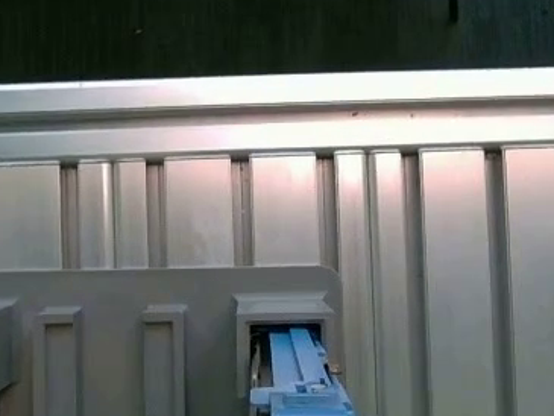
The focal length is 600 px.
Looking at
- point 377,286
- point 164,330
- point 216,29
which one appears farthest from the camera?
point 216,29

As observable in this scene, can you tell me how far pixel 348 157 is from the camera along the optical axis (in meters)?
0.282

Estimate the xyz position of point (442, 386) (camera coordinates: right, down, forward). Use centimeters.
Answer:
(7.7, 8.3, 28.0)

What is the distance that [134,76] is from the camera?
1.091m

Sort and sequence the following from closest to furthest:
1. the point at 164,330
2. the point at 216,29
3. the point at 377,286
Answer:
the point at 164,330 < the point at 377,286 < the point at 216,29

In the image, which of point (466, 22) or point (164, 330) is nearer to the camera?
point (164, 330)

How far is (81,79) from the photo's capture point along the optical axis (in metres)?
1.087

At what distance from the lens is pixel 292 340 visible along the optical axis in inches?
8.33

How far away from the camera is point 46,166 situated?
274mm

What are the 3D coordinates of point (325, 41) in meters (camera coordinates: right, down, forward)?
(0.089, -0.307, 1.106)

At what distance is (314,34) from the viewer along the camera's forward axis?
1105 millimetres

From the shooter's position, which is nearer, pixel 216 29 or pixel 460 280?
pixel 460 280

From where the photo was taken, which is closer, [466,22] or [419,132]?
[419,132]

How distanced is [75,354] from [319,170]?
13.7 centimetres

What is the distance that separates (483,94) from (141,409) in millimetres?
213

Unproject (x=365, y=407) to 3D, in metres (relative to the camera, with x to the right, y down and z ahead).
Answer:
(0.040, 0.092, 0.277)

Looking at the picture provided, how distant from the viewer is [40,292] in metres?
0.265

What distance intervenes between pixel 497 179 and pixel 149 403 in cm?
18.9

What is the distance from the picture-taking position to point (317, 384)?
154 millimetres

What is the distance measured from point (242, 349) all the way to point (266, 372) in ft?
0.132

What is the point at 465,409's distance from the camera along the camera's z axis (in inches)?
11.04

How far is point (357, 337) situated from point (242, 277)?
0.061 meters
